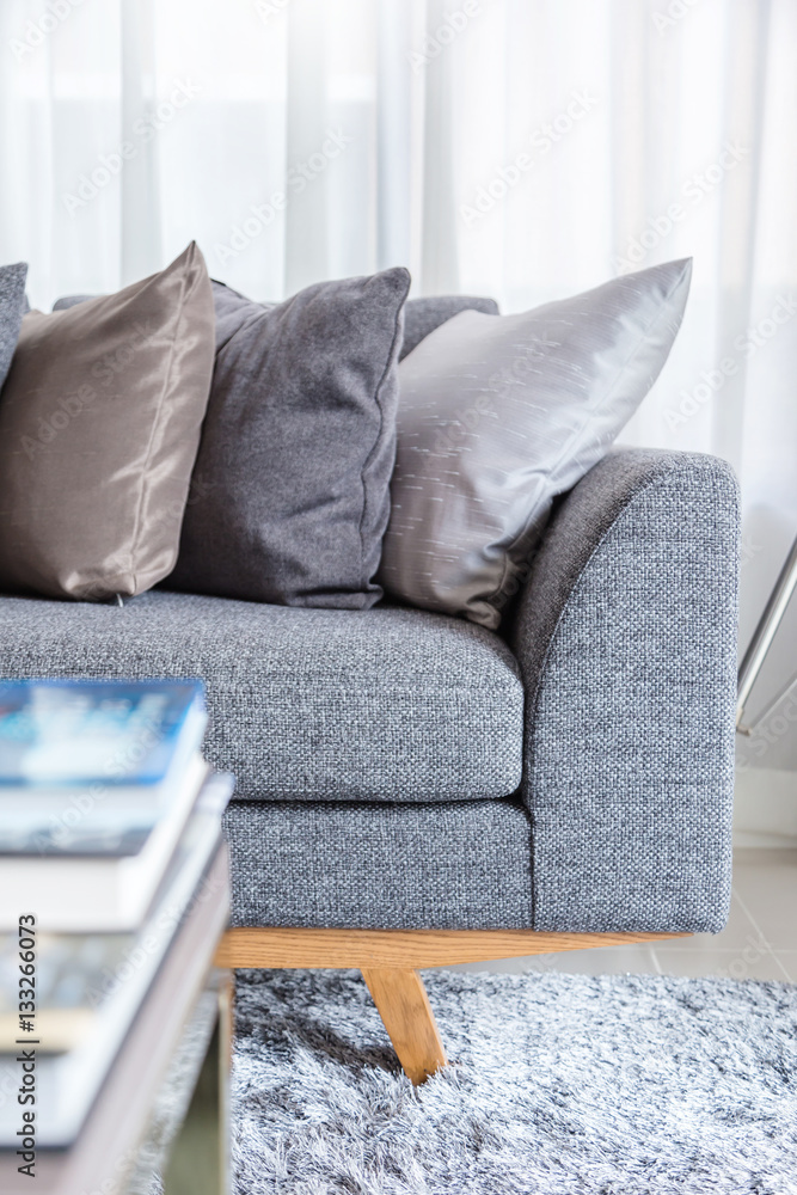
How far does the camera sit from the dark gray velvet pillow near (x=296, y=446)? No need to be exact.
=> The depth is 1.8 meters.
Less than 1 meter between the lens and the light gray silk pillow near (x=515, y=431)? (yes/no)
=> No
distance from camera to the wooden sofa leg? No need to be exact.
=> That's 1.6 meters.
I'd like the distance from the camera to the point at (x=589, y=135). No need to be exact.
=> Its depth is about 2.3 meters.
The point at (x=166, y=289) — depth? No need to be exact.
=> Maybe 1.8 meters.
